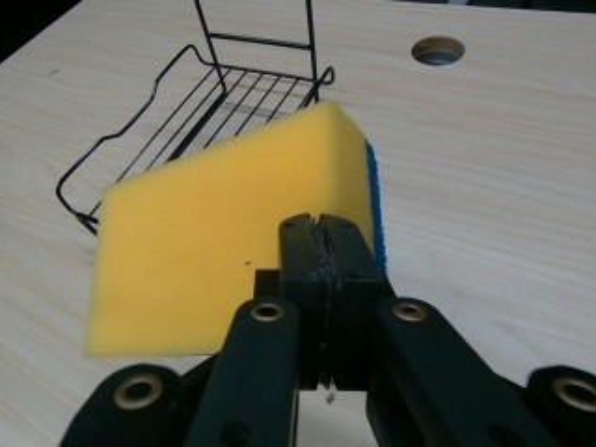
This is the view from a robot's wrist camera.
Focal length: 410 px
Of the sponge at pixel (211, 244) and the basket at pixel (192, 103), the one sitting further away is the basket.
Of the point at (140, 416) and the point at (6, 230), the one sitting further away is the point at (6, 230).
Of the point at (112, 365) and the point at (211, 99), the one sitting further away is the point at (211, 99).
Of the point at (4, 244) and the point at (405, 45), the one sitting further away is the point at (405, 45).
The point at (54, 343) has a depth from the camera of 28.1 cm.
